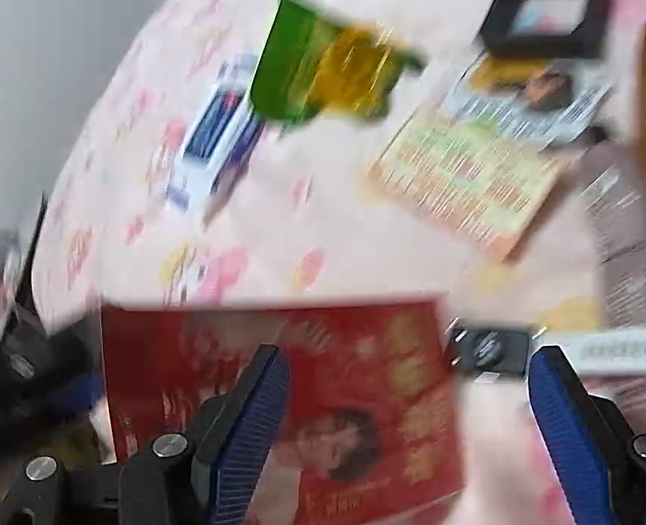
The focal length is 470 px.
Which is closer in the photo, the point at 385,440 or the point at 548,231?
the point at 385,440

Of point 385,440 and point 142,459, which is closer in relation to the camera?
point 142,459

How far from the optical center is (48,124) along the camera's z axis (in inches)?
69.55

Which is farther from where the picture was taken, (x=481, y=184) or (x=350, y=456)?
(x=481, y=184)

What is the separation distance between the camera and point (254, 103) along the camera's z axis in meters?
0.334

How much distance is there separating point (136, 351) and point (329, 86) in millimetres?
245

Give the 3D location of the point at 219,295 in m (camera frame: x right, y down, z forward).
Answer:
(-0.071, 0.022, 0.313)

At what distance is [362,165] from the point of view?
28.2 cm

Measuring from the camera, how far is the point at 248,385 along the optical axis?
101mm

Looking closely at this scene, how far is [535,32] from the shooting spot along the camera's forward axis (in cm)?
20.7

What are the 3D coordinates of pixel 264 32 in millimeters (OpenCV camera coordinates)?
(-67, -231, 437)

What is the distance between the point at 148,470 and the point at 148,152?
502mm

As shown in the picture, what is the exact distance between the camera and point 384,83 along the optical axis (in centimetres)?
29.9

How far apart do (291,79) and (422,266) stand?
0.199m

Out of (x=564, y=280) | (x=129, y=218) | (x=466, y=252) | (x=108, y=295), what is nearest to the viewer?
(x=564, y=280)

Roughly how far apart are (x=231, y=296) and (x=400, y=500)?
0.182 meters

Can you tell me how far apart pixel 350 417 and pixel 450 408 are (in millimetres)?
51

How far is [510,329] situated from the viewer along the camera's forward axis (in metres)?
0.186

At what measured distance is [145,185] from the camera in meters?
0.482

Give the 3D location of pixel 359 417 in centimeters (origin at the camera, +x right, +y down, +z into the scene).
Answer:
(1.2, 5.6, 16.2)

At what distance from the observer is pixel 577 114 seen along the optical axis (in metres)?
0.193

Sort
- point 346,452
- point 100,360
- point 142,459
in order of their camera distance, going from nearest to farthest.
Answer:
1. point 142,459
2. point 100,360
3. point 346,452

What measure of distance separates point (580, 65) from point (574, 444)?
0.671 feet
